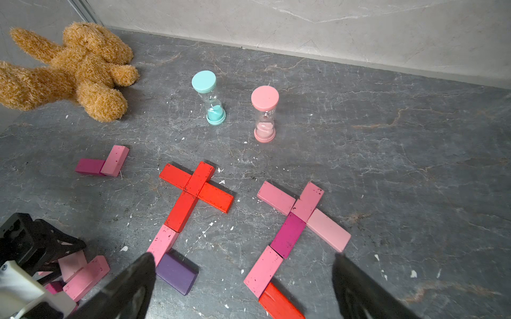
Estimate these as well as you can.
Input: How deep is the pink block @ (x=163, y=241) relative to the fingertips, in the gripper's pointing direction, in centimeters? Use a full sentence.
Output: Along the tool axis, the pink block @ (x=163, y=241) sits beyond the tool tip by 14.1 centimeters.
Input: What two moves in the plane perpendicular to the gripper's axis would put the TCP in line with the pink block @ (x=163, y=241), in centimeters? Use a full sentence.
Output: Aligning the claw with the pink block @ (x=163, y=241) in the gripper's frame takes 13.5 centimeters left and 15.3 centimeters down.
